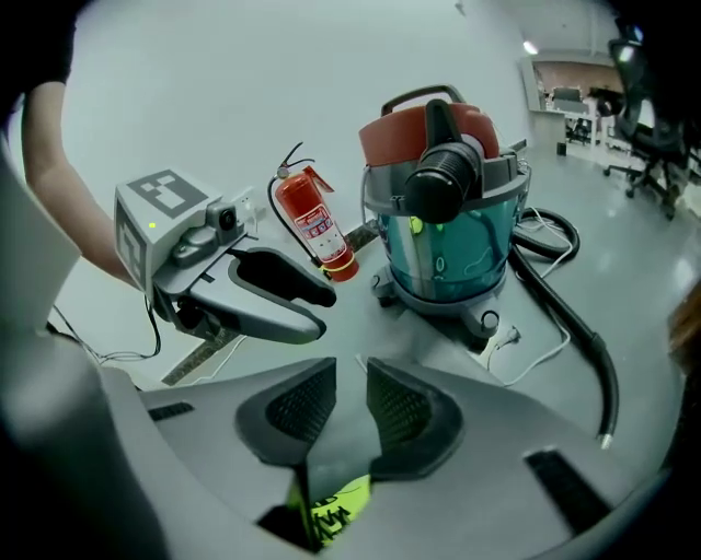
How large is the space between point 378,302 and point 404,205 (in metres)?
0.362

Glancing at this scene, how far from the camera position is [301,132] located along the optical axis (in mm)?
444

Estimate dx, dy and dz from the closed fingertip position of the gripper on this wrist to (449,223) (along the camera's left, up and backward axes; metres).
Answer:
(-0.149, 0.131, -0.102)

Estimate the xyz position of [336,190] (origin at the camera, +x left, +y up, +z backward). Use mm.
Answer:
(52, 344, -601)

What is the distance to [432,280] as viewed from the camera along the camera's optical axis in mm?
303

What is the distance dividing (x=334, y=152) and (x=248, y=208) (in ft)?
1.222

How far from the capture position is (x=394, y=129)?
158 mm

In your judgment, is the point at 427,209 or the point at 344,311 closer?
the point at 427,209

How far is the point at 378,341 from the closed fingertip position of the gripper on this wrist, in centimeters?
34.3

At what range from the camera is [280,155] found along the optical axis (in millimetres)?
460

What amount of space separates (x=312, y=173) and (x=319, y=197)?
81 mm

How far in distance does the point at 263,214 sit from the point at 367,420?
2.258 feet

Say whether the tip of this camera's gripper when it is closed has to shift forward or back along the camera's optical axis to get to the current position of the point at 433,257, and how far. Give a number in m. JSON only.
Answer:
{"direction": "forward", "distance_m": 0.154}

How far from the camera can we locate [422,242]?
24.9cm

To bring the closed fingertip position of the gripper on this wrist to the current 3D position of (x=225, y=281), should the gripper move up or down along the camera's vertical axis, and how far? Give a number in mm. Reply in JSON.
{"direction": "up", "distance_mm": 50}

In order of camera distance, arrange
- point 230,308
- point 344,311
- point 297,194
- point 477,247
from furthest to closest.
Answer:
point 344,311 > point 297,194 > point 477,247 > point 230,308

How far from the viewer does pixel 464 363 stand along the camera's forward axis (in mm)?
286

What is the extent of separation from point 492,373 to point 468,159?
39.4cm

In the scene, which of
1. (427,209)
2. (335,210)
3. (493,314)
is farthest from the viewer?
(335,210)

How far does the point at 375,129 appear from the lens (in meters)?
0.175

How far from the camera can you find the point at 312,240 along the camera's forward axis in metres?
0.535

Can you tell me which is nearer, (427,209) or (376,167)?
(427,209)

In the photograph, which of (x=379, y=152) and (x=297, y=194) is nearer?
(x=379, y=152)

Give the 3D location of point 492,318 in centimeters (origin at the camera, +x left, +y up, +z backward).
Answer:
(-28.3, -8.2, -26.2)

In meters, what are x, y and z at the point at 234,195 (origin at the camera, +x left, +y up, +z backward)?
(0.394, 0.284, -0.460)

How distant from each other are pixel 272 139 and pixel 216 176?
8.79 inches

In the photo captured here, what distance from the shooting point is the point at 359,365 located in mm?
394
